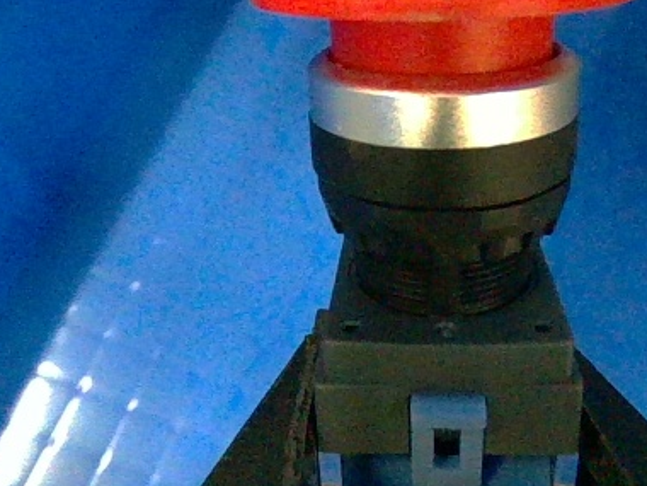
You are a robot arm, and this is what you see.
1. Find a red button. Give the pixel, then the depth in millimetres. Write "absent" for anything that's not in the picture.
(446, 48), 67 mm
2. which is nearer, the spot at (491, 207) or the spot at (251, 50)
the spot at (491, 207)
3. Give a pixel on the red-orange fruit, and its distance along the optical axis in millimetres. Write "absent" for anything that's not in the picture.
absent
